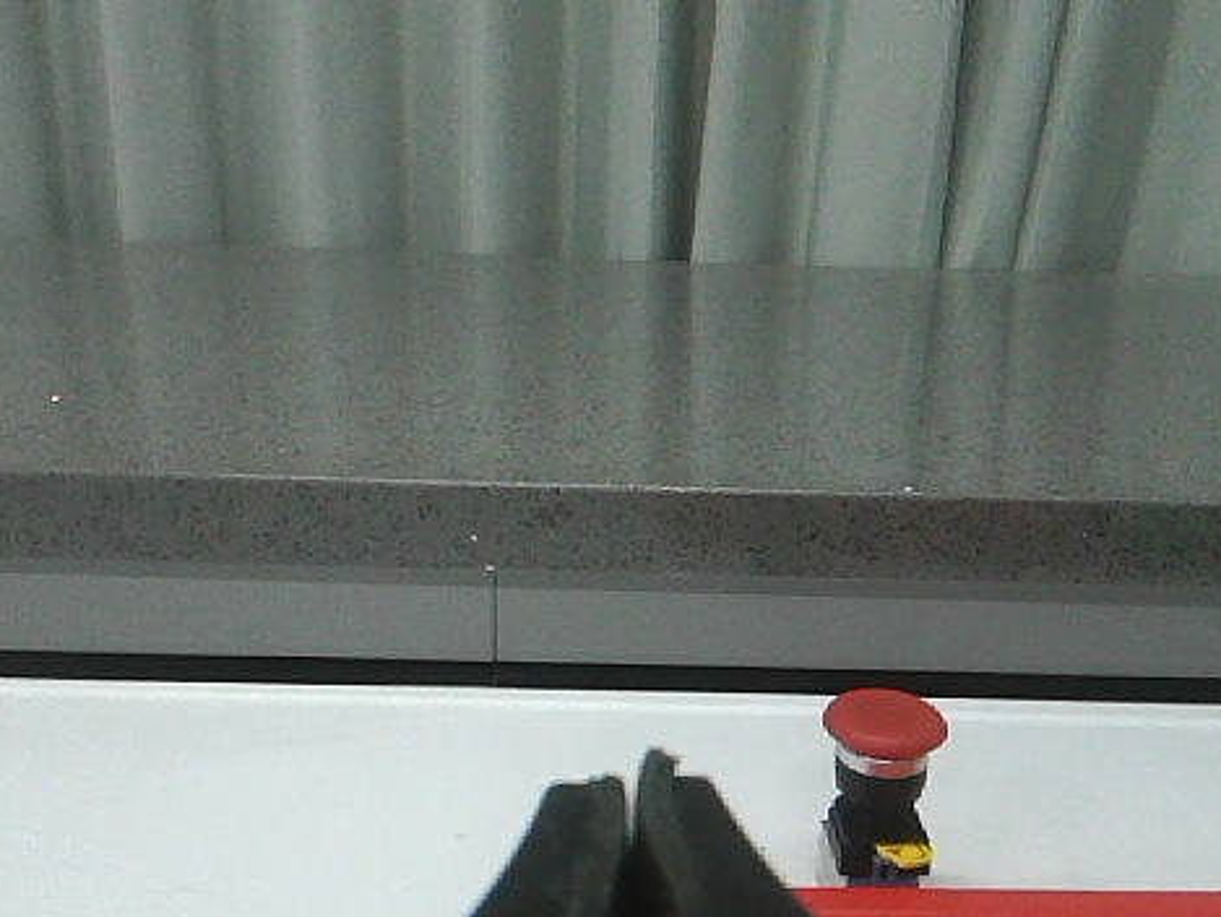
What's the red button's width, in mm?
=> I'd estimate 37 mm.
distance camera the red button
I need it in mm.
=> It's 406 mm away.
